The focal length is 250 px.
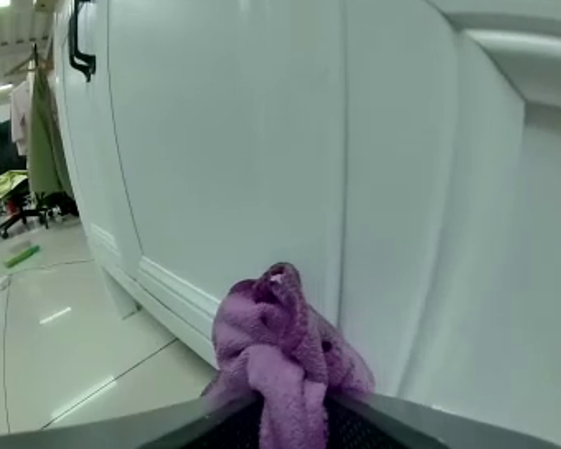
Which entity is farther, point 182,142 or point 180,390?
point 180,390

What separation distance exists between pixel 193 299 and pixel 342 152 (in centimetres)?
17.5

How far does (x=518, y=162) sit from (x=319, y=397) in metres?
0.102

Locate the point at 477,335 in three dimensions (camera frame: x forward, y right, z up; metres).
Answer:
(0.065, 0.067, -0.036)

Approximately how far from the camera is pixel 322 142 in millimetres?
88

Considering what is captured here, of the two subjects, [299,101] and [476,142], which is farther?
[299,101]

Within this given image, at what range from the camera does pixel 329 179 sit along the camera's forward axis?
0.090 metres

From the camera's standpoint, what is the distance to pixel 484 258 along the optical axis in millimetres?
60

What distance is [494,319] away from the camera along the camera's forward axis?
0.198 feet

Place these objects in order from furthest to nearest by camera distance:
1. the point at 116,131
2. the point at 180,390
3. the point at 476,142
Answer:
1. the point at 180,390
2. the point at 116,131
3. the point at 476,142

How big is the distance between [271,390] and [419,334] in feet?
0.204

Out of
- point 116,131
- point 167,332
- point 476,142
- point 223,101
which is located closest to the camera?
point 476,142

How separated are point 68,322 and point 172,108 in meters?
0.736

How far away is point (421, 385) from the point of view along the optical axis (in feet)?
0.271

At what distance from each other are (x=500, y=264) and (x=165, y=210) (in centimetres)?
20.3

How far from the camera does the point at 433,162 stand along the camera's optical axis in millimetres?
64

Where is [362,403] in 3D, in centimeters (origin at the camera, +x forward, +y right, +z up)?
(7.6, 3.0, -6.6)

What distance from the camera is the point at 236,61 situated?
10.4 centimetres

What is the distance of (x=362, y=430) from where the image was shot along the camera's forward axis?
0.209ft

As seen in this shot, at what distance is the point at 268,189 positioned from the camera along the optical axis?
0.366 feet

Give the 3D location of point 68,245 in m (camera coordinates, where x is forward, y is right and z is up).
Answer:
(1.198, -1.206, -0.075)

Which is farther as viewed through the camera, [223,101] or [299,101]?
[223,101]

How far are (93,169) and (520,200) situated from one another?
43.0cm
